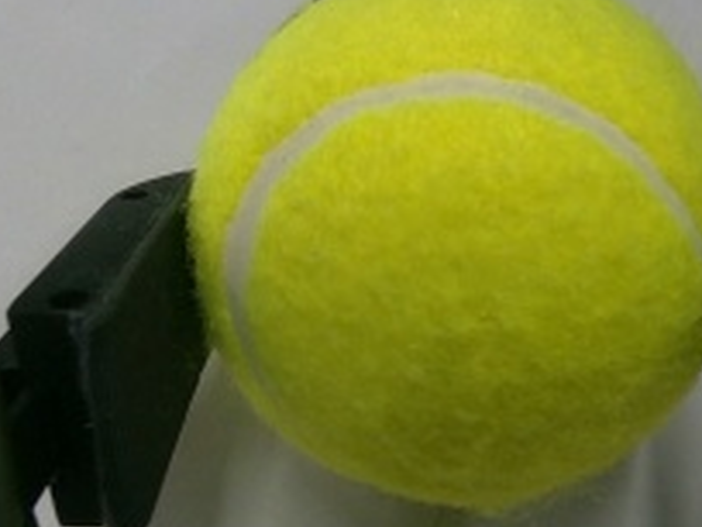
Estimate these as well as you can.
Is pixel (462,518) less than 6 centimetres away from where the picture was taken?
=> no
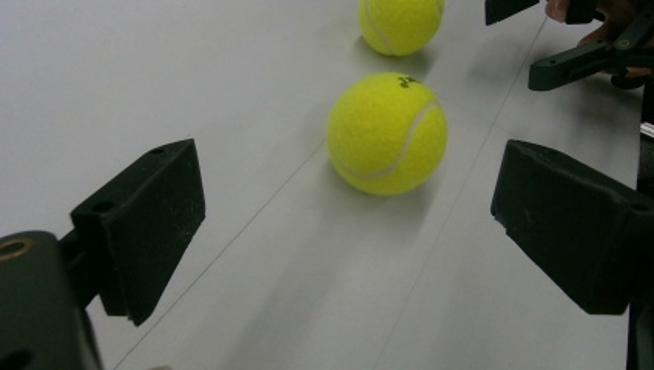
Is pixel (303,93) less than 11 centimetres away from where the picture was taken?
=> no
